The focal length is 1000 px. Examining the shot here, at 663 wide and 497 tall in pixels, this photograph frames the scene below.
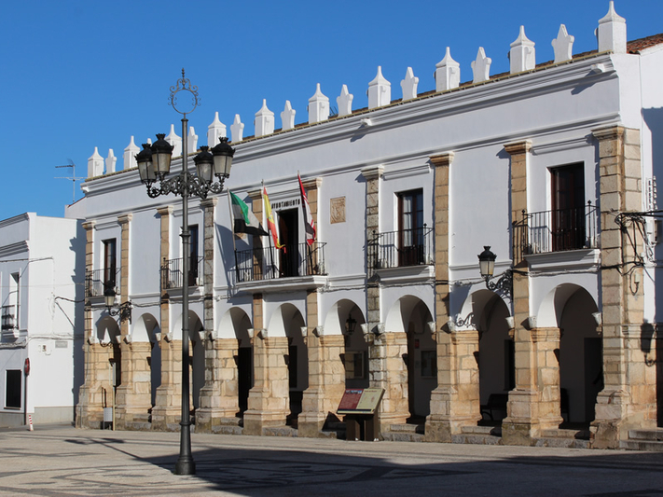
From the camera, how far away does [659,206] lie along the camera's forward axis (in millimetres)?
18493

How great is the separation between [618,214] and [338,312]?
808 centimetres

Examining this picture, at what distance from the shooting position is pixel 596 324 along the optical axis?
20.4 m

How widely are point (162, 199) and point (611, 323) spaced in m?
15.1

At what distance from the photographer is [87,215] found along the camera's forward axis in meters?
31.9

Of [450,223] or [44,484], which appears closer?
[44,484]

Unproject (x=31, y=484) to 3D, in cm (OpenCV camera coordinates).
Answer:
(-405, 318, 1346)

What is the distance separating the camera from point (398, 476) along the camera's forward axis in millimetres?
13617

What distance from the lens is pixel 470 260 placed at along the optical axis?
2065 centimetres

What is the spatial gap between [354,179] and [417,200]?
6.21 feet

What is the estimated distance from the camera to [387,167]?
2251 cm

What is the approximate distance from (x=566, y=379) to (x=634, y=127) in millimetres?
6101

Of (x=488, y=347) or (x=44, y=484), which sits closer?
(x=44, y=484)

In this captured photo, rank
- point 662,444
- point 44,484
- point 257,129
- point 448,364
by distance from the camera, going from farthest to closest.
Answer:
point 257,129 → point 448,364 → point 662,444 → point 44,484

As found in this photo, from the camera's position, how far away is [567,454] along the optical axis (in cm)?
1668

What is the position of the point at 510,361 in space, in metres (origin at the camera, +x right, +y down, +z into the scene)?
(4.13, 2.61, 22.95)

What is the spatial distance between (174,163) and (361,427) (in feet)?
35.3

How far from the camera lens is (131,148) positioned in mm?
30321

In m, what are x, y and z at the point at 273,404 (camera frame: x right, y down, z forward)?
(-1.45, 3.91, 25.03)

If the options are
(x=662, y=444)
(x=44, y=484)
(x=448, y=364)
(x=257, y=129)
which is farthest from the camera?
(x=257, y=129)

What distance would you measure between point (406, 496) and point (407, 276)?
34.8ft

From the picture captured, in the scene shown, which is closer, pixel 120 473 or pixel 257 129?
pixel 120 473

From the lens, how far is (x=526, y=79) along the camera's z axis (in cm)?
1961
